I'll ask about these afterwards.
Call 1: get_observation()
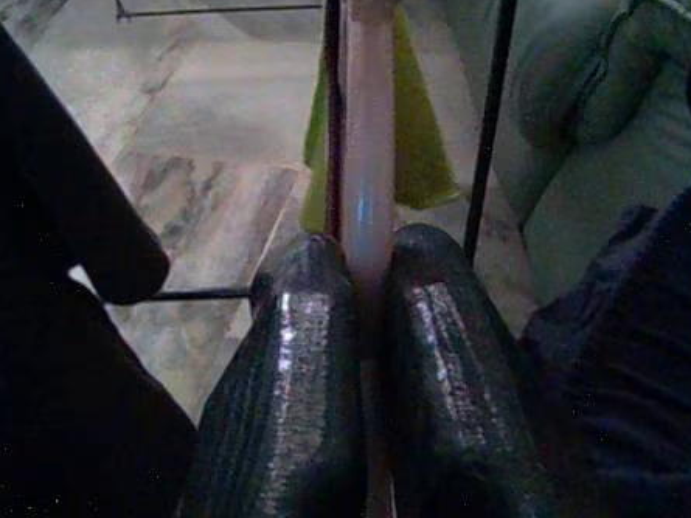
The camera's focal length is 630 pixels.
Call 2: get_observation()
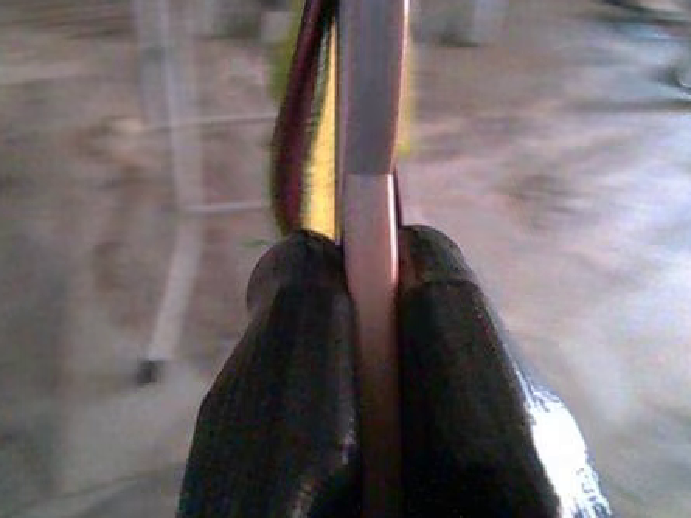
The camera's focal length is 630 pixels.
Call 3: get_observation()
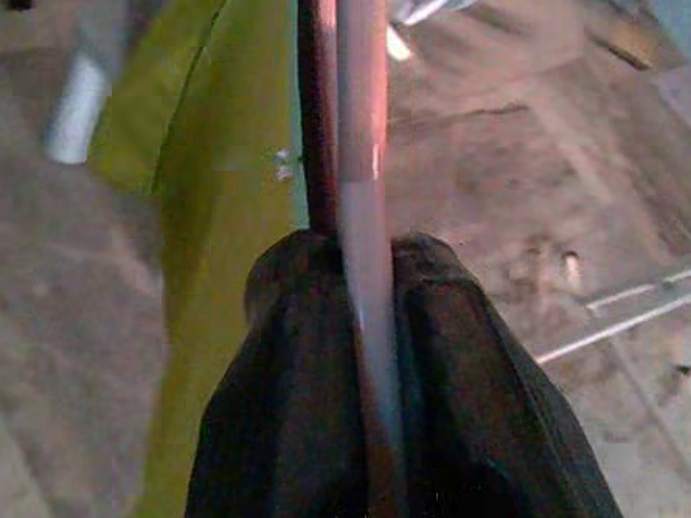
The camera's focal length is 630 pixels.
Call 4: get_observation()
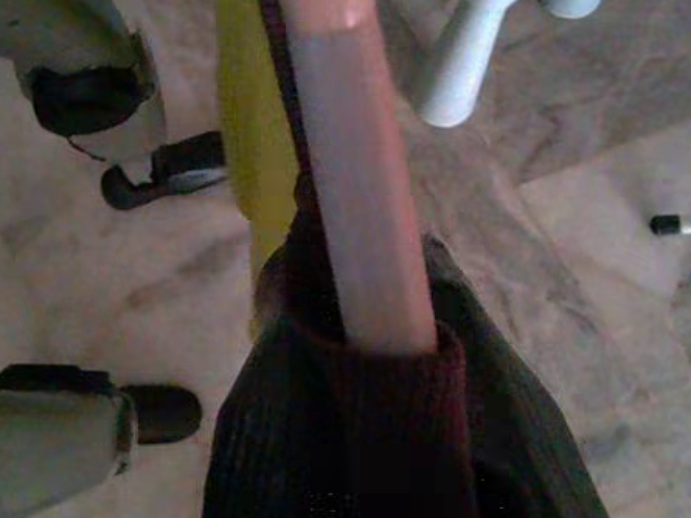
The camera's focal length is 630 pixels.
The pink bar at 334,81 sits 0.055m from the camera.
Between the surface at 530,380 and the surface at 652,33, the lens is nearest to the surface at 530,380.
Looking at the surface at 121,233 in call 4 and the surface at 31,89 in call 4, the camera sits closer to the surface at 31,89 in call 4.
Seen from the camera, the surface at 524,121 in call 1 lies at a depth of 0.815m.
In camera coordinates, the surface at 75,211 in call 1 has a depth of 0.419m.
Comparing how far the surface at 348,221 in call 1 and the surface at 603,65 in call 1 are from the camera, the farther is the surface at 603,65 in call 1.
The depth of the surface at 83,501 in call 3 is 0.782m.
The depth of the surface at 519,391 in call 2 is 0.063m.
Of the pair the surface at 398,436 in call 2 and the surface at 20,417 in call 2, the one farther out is the surface at 20,417 in call 2.
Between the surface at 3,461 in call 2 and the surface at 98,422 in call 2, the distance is 0.127m.
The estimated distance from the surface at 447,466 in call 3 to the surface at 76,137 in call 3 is 0.921m.
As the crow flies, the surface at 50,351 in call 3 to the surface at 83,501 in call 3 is 0.195m.
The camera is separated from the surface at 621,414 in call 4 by 0.779m.
